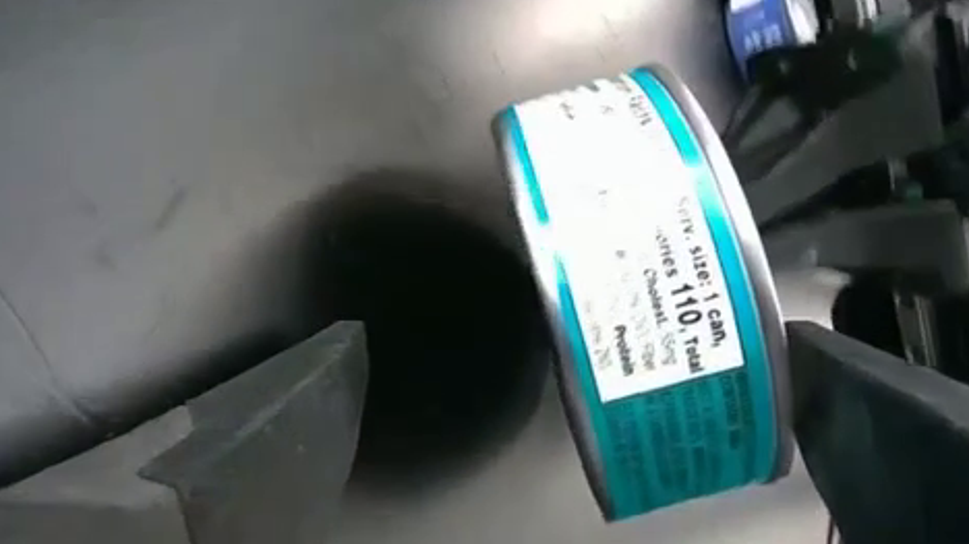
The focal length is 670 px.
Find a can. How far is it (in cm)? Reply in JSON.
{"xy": [634, 214], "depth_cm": 10.2}
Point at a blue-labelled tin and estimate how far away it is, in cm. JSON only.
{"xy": [767, 1], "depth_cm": 34.0}
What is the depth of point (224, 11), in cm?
12.6
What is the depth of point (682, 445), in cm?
10.2
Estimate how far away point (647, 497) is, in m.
0.106
